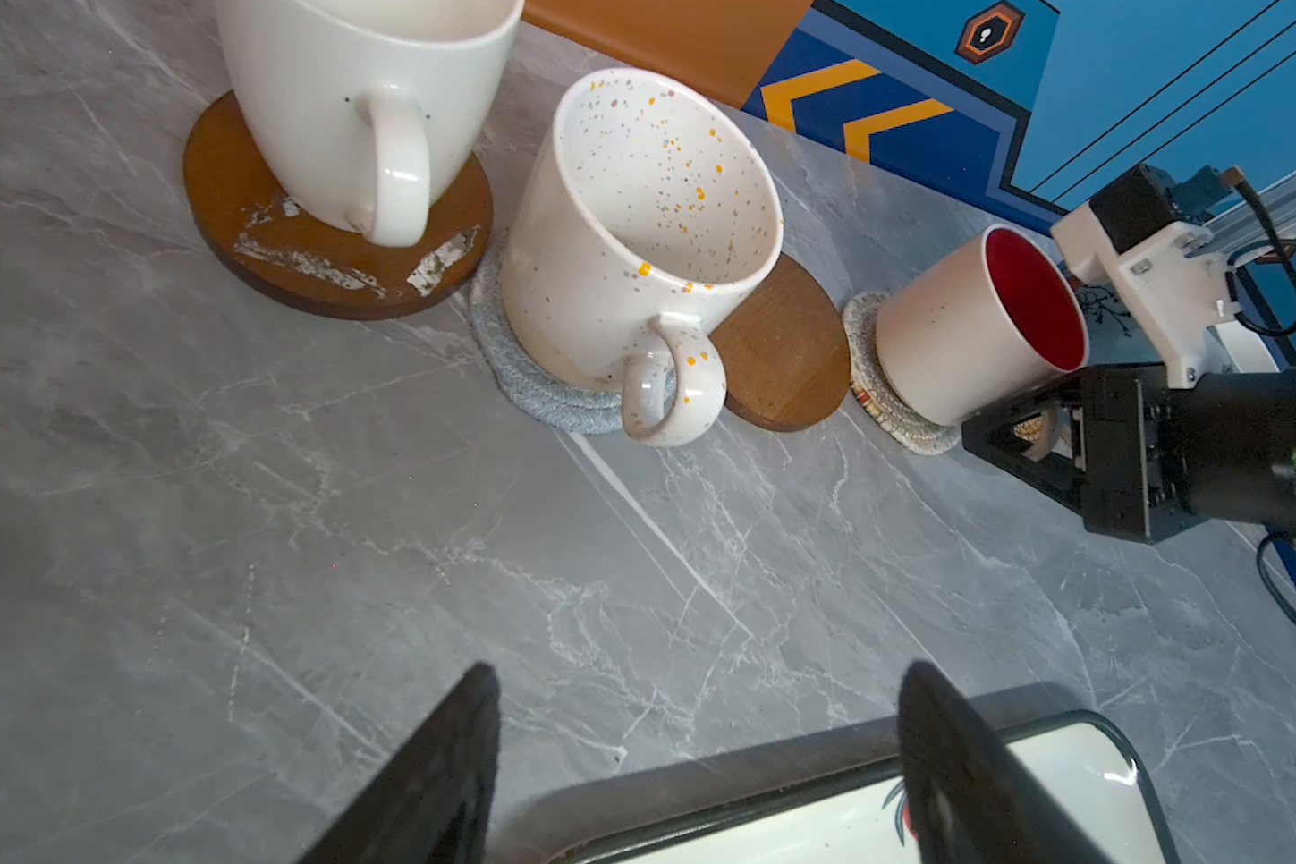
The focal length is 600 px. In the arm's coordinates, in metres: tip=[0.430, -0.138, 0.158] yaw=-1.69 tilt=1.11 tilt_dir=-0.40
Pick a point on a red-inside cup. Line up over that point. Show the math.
Red-inside cup: pixel (1037, 297)
Going straight down, the gripper lands at: (480, 740)
Offset right in the image ≈ 0.259 m
Offset up in the image ≈ 0.208 m
Image right, in the arm's axes = (cos(yaw), sin(yaw)) = (cos(-1.69), sin(-1.69)) = (-0.119, -0.993)
Image up, in the arm's axes = (-sin(yaw), cos(yaw)) = (0.993, -0.119)
Move = offset right * image right + offset up * image up = 0.259 * (-0.119, -0.993) + 0.208 * (0.993, -0.119) = (0.176, -0.282) m
Goal = tip + move = (0.430, -0.138) + (0.176, -0.282) = (0.606, -0.420) m
Distance to move = sqrt(0.176^2 + (-0.282)^2) = 0.332 m
Lined up before moving (within 0.02 m)? 0.332 >= 0.02, so no
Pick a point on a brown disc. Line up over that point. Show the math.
Brown disc: pixel (781, 342)
Going straight down, the gripper lands at: (480, 740)
Offset right in the image ≈ 0.125 m
Offset up in the image ≈ 0.178 m
Image right, in the arm's axes = (cos(yaw), sin(yaw)) = (cos(-1.69), sin(-1.69)) = (-0.119, -0.993)
Image up, in the arm's axes = (-sin(yaw), cos(yaw)) = (0.993, -0.119)
Move = offset right * image right + offset up * image up = 0.125 * (-0.119, -0.993) + 0.178 * (0.993, -0.119) = (0.162, -0.145) m
Goal = tip + move = (0.430, -0.138) + (0.162, -0.145) = (0.592, -0.283) m
Distance to move = sqrt(0.162^2 + (-0.145)^2) = 0.217 m
Lined up before moving (within 0.02 m)? 0.217 >= 0.02, so no
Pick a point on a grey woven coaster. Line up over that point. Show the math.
Grey woven coaster: pixel (918, 431)
Going straight down, the gripper lands at: (480, 740)
Offset right in the image ≈ 0.228 m
Offset up in the image ≈ 0.153 m
Image right, in the arm's axes = (cos(yaw), sin(yaw)) = (cos(-1.69), sin(-1.69)) = (-0.119, -0.993)
Image up, in the arm's axes = (-sin(yaw), cos(yaw)) = (0.993, -0.119)
Move = offset right * image right + offset up * image up = 0.228 * (-0.119, -0.993) + 0.153 * (0.993, -0.119) = (0.125, -0.245) m
Goal = tip + move = (0.430, -0.138) + (0.125, -0.245) = (0.555, -0.383) m
Distance to move = sqrt(0.125^2 + (-0.245)^2) = 0.275 m
Lined up before moving (within 0.02 m)? 0.275 >= 0.02, so no
